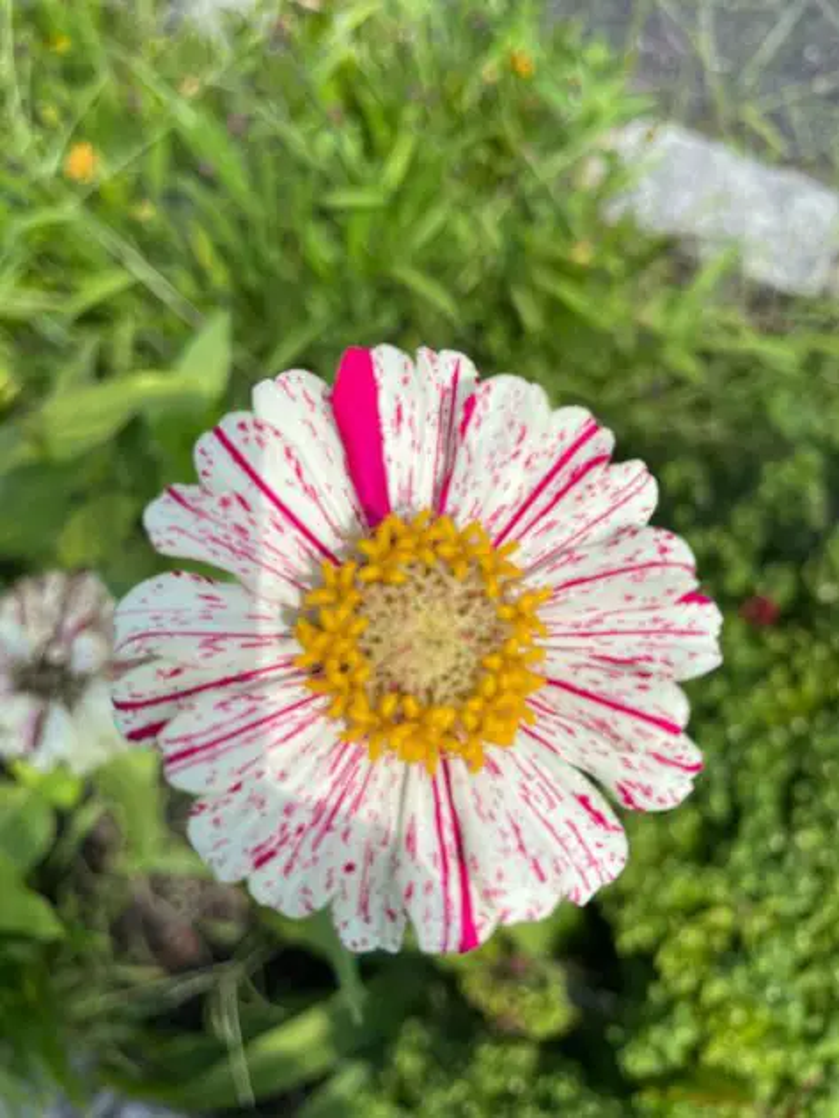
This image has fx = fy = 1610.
Given the green leaf at [98, 412] and the white petal at [630, 607], return the one farther from the camera.

the green leaf

The flower head at [414, 650] less wide than 2in? Reply YES or NO.

NO

What is the real-world size of the magenta petal at [362, 432] at its longest? (Unit: inches)

roughly 0.8in

How wide is the ring of yellow florets at [424, 641], for grasping purposes? (Unit: inches)

roughly 1.1in

What is the true length of the white petal at [630, 607], not its size in pixels? (Unit: inches)

roughly 0.8in

How far away from the viewer does the flower head at [414, 650] sit? (Unit: inches)

roughly 7.2in

